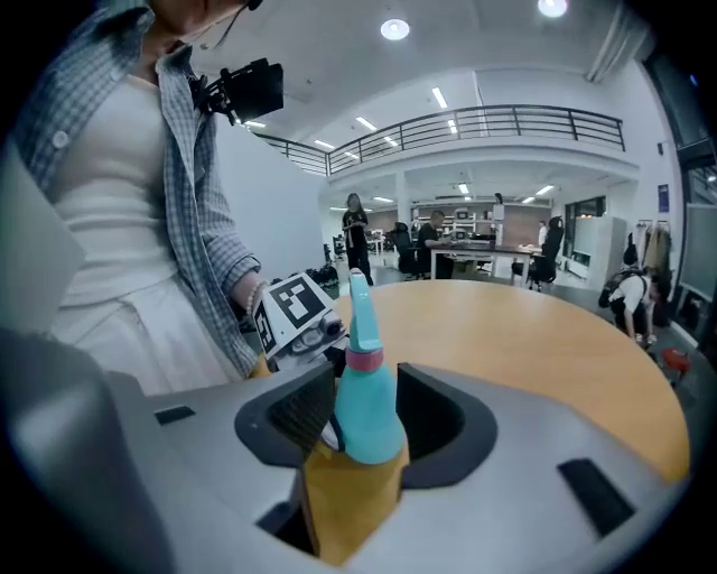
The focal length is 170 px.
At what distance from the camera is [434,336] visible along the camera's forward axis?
0.34 metres

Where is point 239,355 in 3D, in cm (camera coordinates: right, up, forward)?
(-19.1, -11.4, 21.7)

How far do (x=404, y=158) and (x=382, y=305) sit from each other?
13.329 feet

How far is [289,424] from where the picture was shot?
6.1cm

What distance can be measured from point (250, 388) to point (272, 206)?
258.5 cm

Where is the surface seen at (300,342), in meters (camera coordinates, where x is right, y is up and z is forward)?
(-0.066, -0.065, 0.171)

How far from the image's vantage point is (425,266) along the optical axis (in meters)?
2.31

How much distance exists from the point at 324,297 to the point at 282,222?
2526mm

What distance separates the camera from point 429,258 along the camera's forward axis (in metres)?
2.24

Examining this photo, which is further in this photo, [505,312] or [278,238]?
[278,238]

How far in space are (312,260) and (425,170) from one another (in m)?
3.18

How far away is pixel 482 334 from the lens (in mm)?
322

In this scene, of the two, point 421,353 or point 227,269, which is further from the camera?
point 421,353

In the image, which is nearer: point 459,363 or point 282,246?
point 459,363

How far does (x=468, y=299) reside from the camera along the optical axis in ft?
1.63

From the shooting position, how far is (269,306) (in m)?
0.16

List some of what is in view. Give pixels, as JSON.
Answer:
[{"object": "bottle", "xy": [369, 409]}]

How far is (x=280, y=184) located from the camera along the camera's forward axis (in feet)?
7.04
